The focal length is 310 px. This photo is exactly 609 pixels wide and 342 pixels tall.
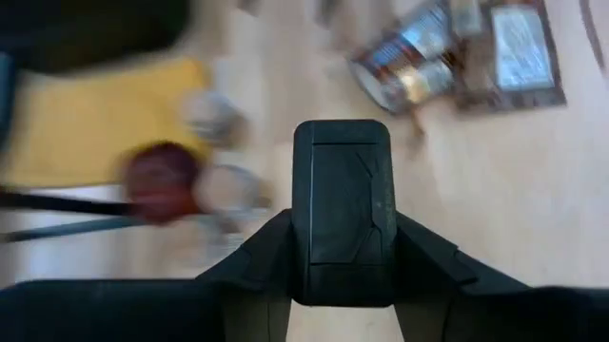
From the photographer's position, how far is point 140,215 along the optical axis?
0.224m

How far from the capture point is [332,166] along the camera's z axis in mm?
89

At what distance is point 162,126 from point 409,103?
23.8 centimetres

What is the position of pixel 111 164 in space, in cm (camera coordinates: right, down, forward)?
(-20.0, -0.9, 31.3)

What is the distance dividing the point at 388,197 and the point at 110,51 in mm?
374

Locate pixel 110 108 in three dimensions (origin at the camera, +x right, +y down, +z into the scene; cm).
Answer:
(-21.2, -7.0, 32.9)

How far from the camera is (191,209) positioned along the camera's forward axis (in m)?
0.231

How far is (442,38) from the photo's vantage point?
0.255 meters

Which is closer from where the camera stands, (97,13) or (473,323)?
(473,323)

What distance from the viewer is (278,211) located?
268 mm

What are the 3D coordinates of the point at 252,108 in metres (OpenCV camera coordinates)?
(-0.053, -0.063, 0.298)

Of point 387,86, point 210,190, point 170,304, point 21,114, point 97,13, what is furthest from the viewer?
point 21,114

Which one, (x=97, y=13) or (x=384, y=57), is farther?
(x=97, y=13)

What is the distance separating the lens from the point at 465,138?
9.67 inches

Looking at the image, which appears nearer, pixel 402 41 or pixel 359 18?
pixel 402 41

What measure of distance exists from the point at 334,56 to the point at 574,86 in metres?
0.194

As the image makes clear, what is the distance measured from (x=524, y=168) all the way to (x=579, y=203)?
0.042 metres

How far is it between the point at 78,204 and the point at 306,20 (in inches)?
9.98

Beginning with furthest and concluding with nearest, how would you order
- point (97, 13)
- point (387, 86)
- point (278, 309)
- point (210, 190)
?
point (97, 13) → point (387, 86) → point (210, 190) → point (278, 309)

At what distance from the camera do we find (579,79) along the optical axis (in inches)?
9.28

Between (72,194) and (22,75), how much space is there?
185mm

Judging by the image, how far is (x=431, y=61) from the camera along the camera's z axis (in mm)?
249

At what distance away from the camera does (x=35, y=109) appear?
348 mm
